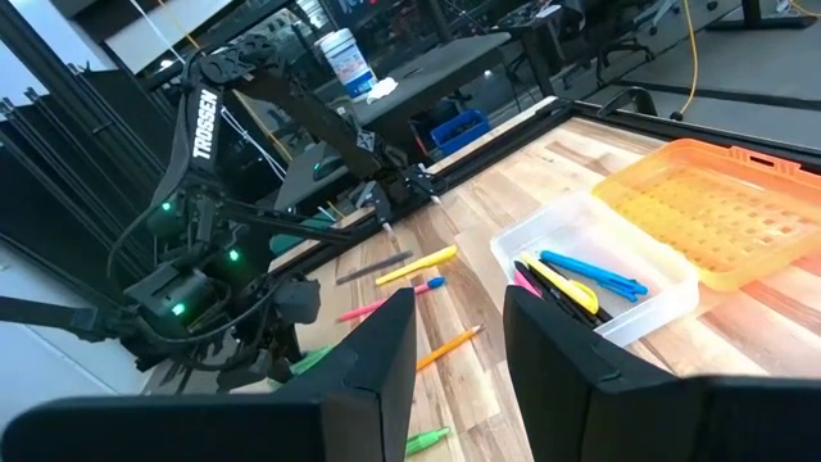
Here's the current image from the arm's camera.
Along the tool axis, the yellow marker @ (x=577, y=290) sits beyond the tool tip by 0.257 m.
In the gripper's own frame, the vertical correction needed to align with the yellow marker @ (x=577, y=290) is 0.139 m down.
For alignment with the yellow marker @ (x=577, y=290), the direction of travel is right.
